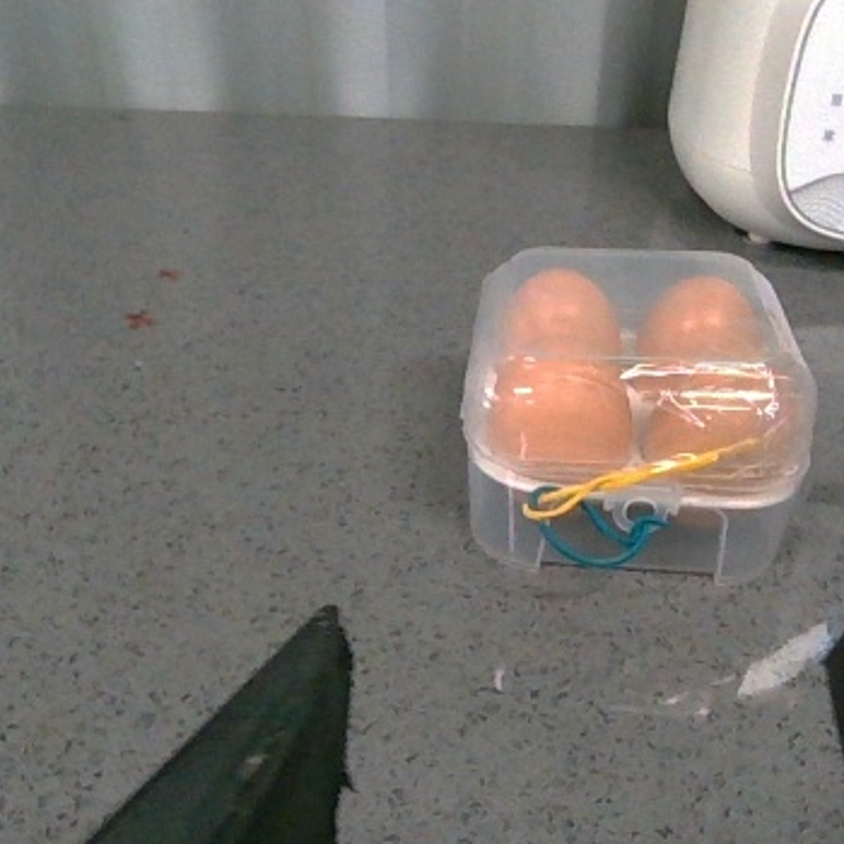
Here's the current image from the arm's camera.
remaining fingertip advance to the egg located at (555, 408)	15.2 cm
